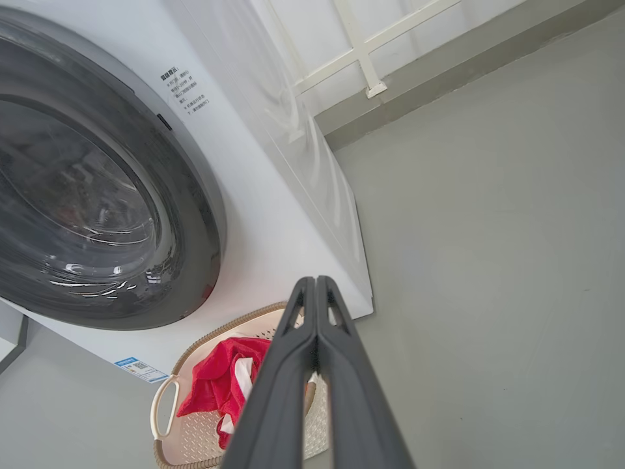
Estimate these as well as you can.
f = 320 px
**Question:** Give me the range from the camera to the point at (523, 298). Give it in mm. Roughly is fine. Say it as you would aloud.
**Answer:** Four hundred seventy-two millimetres.

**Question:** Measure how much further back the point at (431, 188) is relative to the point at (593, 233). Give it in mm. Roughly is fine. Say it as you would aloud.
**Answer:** Two hundred sixty-five millimetres.

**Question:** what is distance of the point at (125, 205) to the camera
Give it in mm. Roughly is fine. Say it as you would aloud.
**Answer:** Four hundred sixty-five millimetres.

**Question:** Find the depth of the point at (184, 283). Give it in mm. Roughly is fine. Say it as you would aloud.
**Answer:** Four hundred fifty-five millimetres.

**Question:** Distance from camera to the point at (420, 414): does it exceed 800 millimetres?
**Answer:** No.

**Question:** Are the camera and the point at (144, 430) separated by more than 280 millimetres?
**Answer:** Yes.

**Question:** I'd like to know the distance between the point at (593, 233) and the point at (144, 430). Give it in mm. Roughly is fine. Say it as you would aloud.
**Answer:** Nine hundred twenty-one millimetres.

